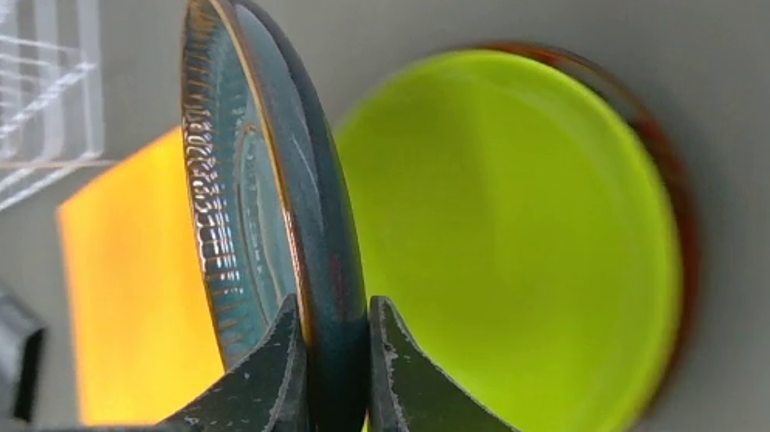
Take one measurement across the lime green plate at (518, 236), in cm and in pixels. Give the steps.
Real size ~ 14.1 cm
Edges: (377, 89), (662, 373)
Apparent size = sqrt((662 - 377)**2 + (373 - 89)**2) = 402 px
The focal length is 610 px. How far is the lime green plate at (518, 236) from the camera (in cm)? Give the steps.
Distance from the camera = focal length * real size / apparent size = 610 * 14.1 / 402 = 21.4 cm
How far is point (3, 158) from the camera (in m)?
0.56
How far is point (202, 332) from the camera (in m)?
0.33
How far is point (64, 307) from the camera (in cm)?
46.8
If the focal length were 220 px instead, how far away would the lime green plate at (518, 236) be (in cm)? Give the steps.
Distance from the camera = focal length * real size / apparent size = 220 * 14.1 / 402 = 7.7 cm
